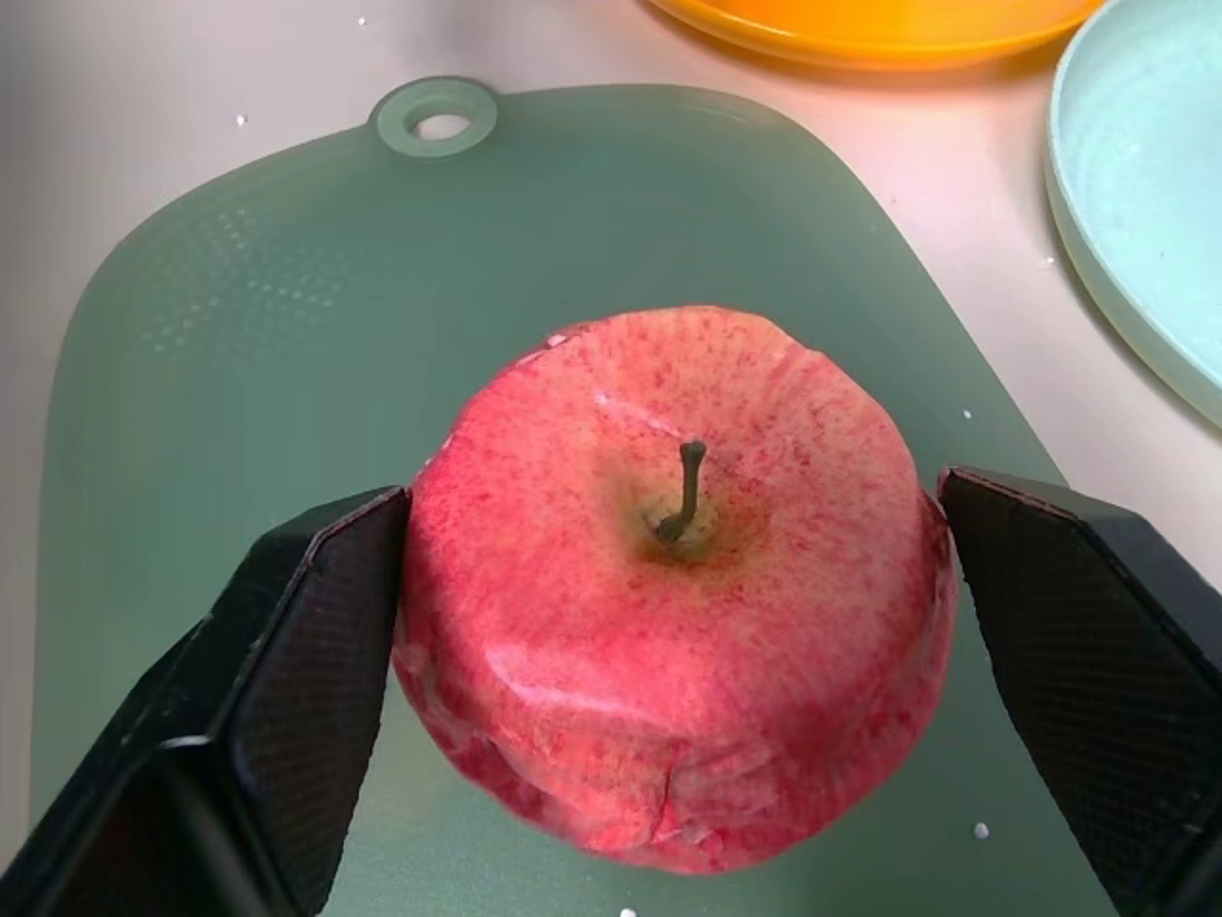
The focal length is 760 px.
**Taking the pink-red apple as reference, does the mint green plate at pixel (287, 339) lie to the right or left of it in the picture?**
left

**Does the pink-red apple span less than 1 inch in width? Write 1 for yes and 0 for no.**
0

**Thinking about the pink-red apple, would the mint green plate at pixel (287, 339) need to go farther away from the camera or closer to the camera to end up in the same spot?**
closer

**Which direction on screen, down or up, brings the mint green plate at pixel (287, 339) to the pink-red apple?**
down

